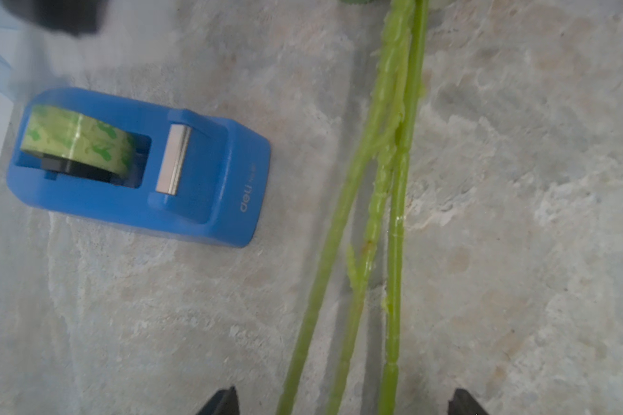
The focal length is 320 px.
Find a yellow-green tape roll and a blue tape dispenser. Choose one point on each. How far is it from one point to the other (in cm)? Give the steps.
Yellow-green tape roll: at (64, 133), depth: about 12.5 cm
Blue tape dispenser: at (130, 163), depth: about 14.0 cm
Gap across the image: about 1.8 cm
Depth gap = 14.0 - 12.5 = 1.5 cm
Total distance = sqrt(gap across the image^2 + depth gap^2) = sqrt(1.8^2 + 1.5^2) = 2.3 cm
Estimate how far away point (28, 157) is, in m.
0.15
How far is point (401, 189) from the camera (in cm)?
12.3
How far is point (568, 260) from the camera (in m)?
0.10
